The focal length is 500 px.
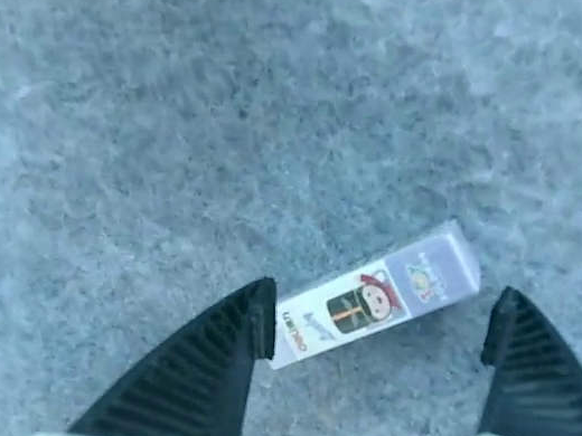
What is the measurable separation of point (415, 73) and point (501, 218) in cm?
4.2

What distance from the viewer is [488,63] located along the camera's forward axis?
117 millimetres

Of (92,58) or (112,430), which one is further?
(92,58)

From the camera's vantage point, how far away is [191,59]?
5.83 inches

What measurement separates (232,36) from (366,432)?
122 millimetres

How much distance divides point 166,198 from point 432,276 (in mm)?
87

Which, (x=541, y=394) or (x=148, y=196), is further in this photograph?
(x=148, y=196)

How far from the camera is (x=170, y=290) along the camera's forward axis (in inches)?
6.64

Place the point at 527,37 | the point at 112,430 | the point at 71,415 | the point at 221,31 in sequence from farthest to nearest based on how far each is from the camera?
the point at 71,415
the point at 221,31
the point at 527,37
the point at 112,430

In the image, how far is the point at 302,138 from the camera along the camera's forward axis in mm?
139

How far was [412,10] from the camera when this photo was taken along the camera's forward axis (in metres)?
0.121

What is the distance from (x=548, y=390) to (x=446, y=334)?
0.158 ft

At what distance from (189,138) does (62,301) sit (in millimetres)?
83

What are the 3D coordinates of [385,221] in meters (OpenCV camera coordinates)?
(0.026, 0.001, 0.135)

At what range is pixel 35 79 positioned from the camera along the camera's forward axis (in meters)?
0.173

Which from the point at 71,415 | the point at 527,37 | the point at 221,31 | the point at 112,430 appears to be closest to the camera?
the point at 112,430

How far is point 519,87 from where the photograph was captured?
11.5 cm

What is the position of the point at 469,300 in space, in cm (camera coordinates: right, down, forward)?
(4.7, 2.1, 13.1)

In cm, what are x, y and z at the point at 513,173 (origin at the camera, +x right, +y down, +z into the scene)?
(5.4, -1.1, 12.0)

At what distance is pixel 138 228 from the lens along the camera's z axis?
169 mm

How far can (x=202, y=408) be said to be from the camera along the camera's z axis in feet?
0.291

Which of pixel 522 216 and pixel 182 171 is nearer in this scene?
pixel 522 216

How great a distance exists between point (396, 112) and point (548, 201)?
1.68 inches
